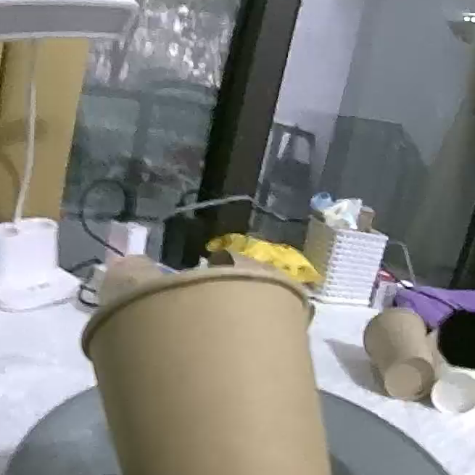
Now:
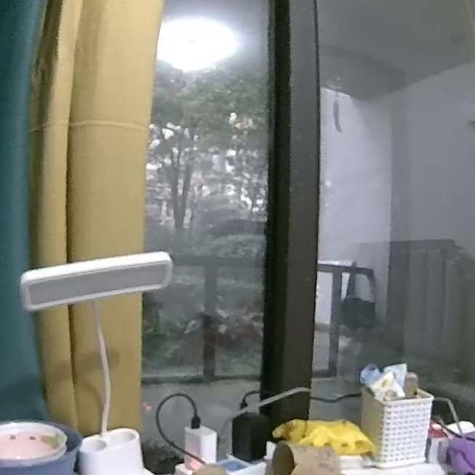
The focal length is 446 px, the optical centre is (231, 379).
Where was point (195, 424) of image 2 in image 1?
[123, 217]
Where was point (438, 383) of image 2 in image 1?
hidden
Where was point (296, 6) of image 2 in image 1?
out of view
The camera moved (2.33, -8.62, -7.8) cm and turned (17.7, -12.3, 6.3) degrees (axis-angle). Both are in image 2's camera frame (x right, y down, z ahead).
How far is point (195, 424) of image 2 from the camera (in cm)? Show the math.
In image 1: (123, 217)
Lens distortion: too large to triangulate
Estimated depth ≈ 63.5 cm
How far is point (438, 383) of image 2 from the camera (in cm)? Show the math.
In image 1: hidden, so can't triangulate
Estimated depth ≈ 106.0 cm
